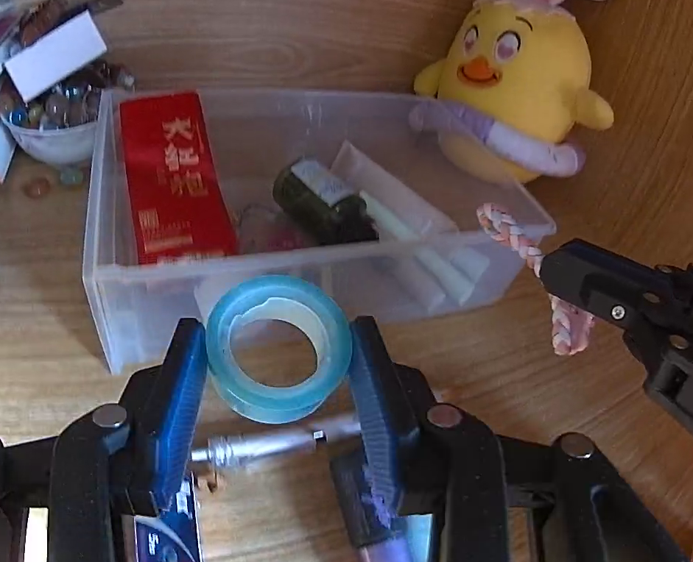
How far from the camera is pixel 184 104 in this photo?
25.9 centimetres

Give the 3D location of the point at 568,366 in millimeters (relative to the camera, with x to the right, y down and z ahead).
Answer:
(155, 63, 285)

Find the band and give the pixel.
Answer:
[507, 238]

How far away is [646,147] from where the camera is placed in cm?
33.5

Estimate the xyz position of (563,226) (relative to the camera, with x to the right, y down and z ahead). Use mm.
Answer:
(211, -45, 401)

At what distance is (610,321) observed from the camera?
146mm

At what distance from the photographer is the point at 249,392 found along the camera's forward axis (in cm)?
11.0

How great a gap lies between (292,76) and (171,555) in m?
0.39

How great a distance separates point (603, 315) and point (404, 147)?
0.857 feet

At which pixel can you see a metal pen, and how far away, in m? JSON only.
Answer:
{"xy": [272, 444], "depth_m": 0.199}

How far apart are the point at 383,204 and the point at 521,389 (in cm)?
16.4

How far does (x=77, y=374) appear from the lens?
0.656ft

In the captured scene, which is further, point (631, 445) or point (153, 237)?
point (631, 445)

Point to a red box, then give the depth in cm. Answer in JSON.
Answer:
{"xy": [172, 179], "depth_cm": 24.8}

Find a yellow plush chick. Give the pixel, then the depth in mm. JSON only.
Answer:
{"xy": [522, 87], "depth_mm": 325}

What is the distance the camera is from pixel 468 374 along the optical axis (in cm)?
26.5

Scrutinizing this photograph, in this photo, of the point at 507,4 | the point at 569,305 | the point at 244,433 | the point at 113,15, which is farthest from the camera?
the point at 507,4

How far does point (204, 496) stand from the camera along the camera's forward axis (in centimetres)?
18.2

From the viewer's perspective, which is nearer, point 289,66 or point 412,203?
point 412,203

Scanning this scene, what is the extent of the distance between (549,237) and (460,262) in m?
0.19

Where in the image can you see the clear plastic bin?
(124, 323)

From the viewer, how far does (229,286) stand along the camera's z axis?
188 millimetres

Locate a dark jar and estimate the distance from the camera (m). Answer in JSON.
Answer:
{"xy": [323, 201], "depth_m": 0.274}
